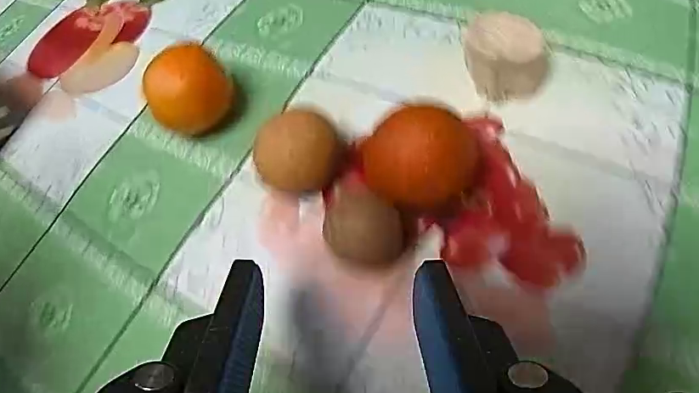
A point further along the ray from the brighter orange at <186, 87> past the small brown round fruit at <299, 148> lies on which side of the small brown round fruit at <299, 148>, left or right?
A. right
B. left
A.
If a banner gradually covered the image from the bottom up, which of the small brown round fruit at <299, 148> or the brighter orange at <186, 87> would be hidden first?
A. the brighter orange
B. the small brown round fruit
B.
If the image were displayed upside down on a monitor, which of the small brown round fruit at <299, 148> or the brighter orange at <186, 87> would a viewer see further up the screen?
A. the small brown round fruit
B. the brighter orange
A.
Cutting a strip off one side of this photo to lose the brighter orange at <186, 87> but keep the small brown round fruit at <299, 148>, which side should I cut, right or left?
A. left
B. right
A.
